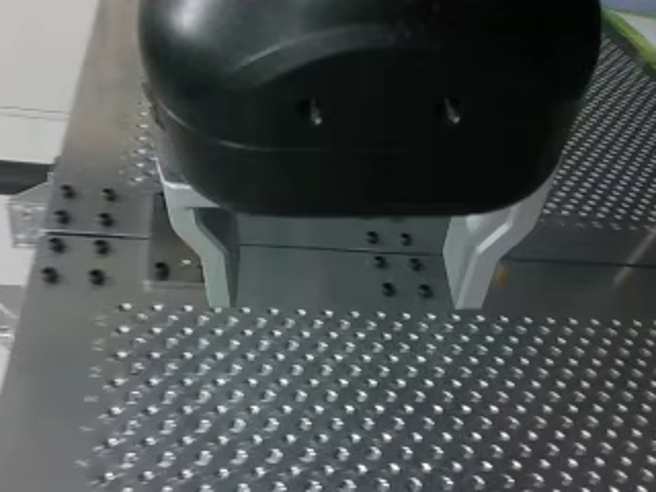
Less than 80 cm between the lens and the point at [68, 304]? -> yes
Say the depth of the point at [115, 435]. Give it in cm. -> 33.8 cm
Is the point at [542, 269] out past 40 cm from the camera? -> yes
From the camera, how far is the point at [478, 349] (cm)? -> 45.7 cm
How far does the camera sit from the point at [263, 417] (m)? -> 0.370 m
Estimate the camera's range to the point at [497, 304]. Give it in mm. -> 494 mm
